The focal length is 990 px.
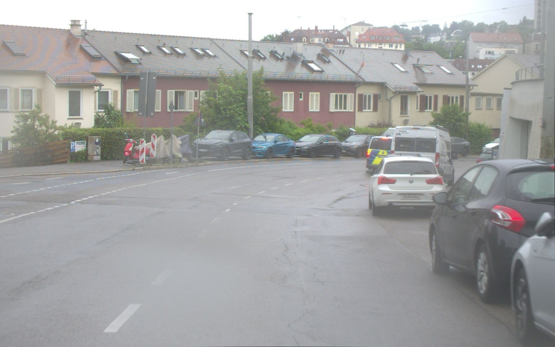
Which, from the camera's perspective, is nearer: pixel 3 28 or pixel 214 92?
pixel 3 28

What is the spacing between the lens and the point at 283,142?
56807mm

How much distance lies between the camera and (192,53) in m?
70.1

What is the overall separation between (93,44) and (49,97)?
6.39 meters

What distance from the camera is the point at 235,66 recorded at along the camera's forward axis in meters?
71.3

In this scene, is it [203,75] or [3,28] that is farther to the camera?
[203,75]

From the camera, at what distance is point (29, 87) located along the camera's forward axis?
59015 mm

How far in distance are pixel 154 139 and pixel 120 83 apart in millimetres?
21162

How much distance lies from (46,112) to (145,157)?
323 inches

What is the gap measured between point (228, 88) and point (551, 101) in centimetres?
3859

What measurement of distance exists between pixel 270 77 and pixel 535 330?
2155 inches

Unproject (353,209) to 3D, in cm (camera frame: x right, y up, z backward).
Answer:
(202, -102, -2557)

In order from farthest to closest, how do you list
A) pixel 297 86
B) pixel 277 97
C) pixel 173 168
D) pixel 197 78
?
pixel 297 86, pixel 197 78, pixel 277 97, pixel 173 168

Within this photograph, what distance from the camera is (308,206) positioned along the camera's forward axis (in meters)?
26.2

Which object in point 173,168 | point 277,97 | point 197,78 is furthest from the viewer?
point 197,78

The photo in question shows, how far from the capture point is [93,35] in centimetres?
6645

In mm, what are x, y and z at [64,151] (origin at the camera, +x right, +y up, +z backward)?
(-9702, 849, -45444)

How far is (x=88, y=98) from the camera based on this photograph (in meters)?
60.8

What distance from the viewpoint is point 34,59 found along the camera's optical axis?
196 feet

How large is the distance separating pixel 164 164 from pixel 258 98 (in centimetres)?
1655

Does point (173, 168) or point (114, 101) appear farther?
point (114, 101)

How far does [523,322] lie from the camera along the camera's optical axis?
812 cm

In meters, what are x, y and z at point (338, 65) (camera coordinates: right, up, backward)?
(5.05, 8.35, -79.77)
